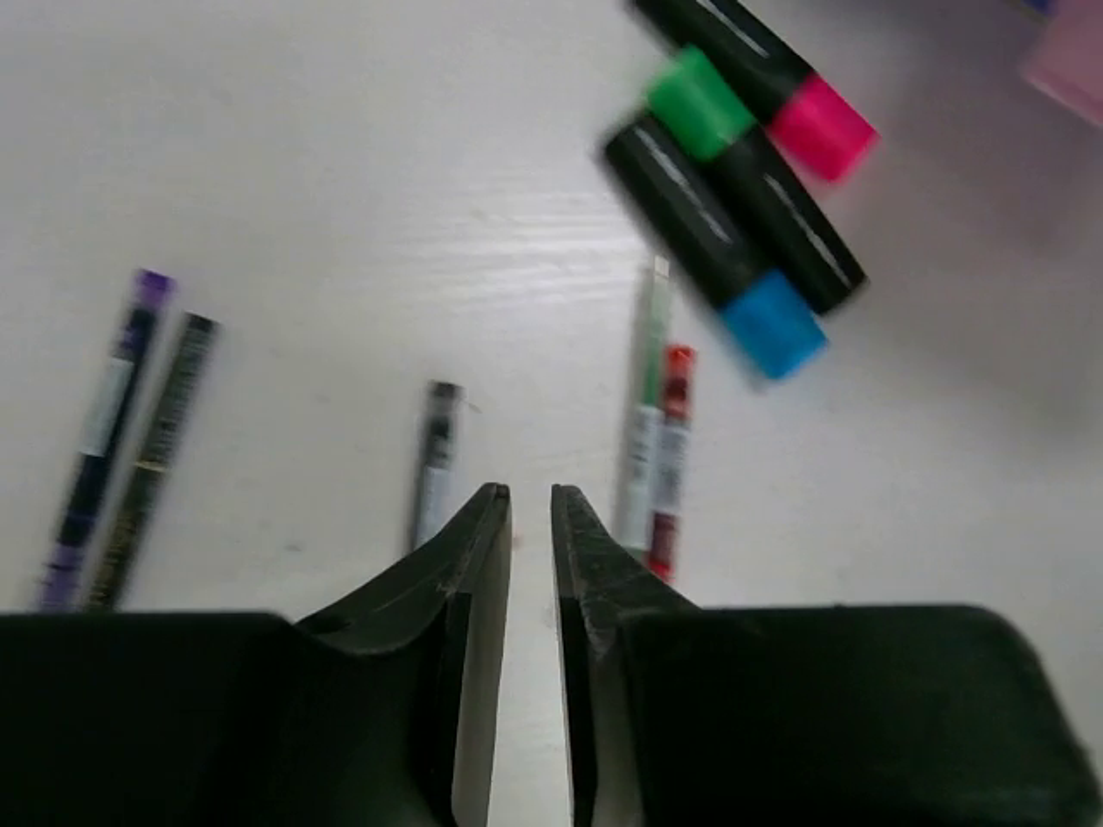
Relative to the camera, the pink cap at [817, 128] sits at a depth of 9 inches.
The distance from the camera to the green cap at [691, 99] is 9 inches.
